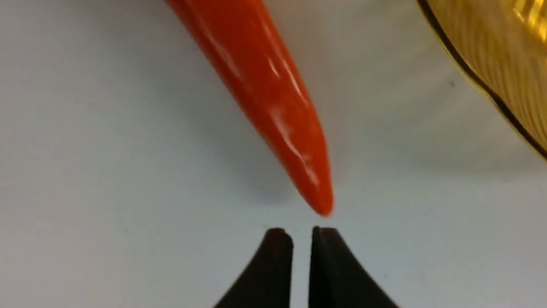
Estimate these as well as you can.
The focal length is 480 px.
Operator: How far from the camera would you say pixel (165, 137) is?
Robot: 7.4 inches
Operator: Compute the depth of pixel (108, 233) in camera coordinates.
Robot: 7.7 inches
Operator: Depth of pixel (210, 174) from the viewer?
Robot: 7.6 inches
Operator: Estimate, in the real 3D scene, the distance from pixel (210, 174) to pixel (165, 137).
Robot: 0.9 inches
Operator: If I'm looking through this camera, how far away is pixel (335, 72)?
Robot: 7.4 inches
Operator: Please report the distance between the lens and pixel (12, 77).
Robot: 6.9 inches
